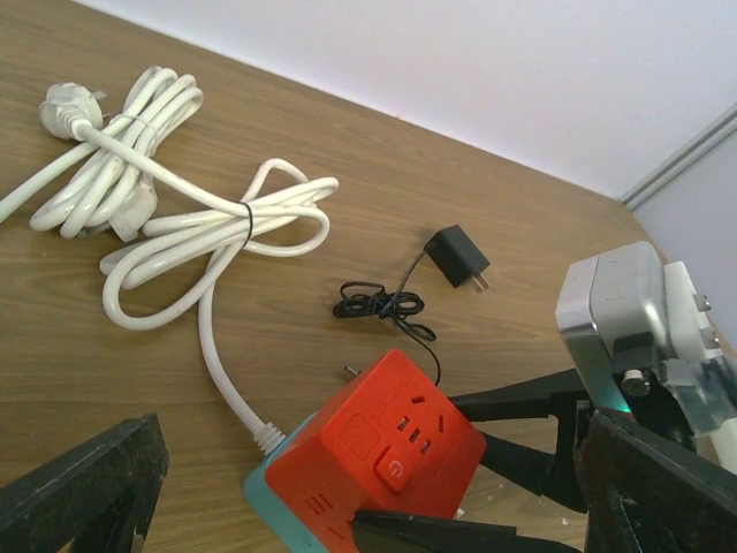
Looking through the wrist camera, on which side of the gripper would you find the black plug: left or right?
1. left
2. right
2
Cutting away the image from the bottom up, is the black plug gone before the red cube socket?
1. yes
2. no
2
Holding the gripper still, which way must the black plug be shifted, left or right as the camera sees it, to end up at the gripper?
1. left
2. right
1
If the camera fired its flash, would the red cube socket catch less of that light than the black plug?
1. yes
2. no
2
